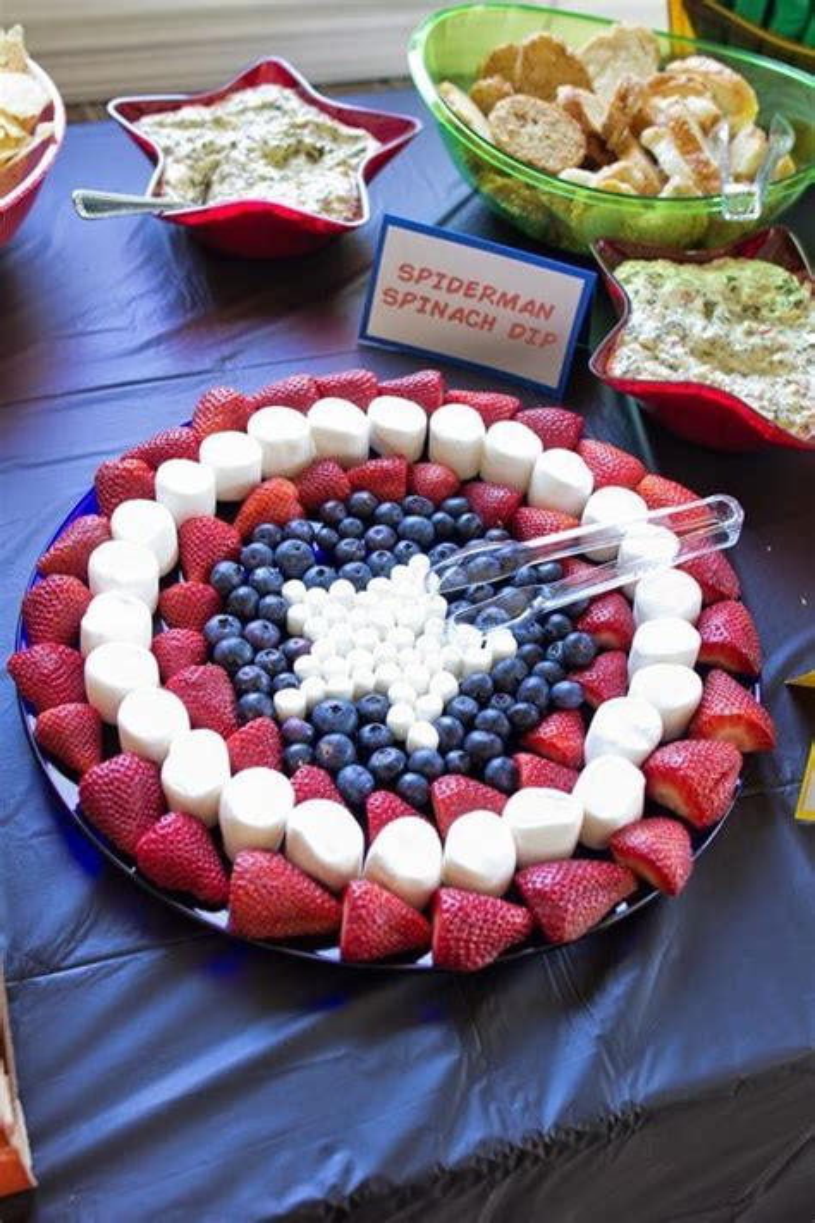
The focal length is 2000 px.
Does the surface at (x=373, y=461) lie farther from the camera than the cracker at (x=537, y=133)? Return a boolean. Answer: False
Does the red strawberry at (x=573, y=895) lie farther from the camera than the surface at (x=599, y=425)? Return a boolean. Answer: False
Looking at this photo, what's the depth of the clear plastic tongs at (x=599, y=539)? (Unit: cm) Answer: Roughly 82.6 cm from the viewpoint.
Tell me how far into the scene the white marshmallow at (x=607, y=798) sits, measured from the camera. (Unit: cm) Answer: Maybe 72.6 cm.
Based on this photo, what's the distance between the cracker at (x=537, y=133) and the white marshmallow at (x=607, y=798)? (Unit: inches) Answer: Straight line: 15.2 in.
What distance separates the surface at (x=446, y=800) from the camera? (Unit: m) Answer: Somewhere near 0.729 m.
